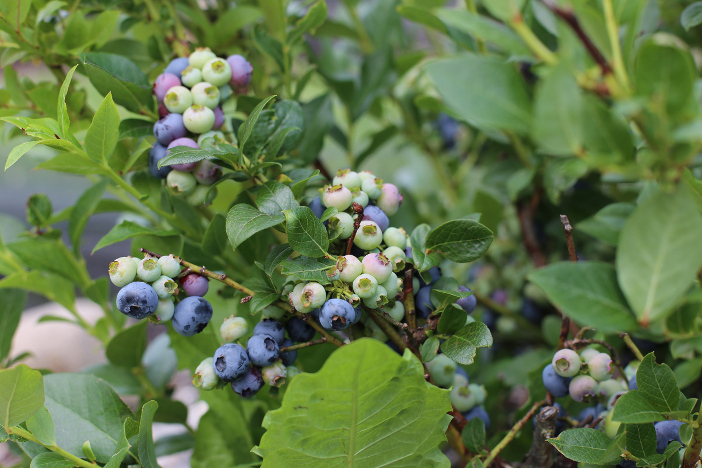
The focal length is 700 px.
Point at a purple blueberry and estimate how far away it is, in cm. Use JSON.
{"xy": [137, 300], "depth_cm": 24.1}
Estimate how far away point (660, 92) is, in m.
0.191
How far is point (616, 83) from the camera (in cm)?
20.6
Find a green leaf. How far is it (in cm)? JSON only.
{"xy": [483, 92], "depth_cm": 21.3}
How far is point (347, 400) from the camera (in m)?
0.236
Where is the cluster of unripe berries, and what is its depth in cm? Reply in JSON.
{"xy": [193, 116], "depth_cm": 28.3}
